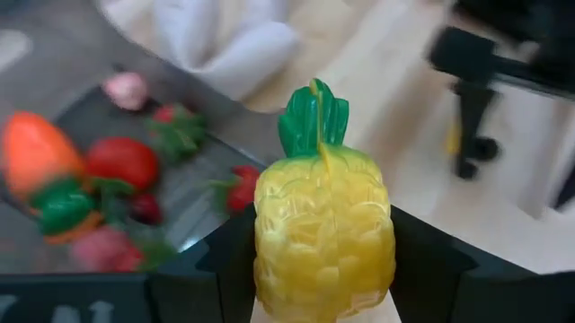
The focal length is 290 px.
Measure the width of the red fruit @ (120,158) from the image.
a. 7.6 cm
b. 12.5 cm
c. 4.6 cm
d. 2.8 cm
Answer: d. 2.8 cm
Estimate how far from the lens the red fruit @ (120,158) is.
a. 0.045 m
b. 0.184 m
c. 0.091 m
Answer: b. 0.184 m
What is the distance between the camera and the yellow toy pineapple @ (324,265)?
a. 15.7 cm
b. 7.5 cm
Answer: b. 7.5 cm
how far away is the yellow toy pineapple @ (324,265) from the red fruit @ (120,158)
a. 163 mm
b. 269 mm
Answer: a. 163 mm
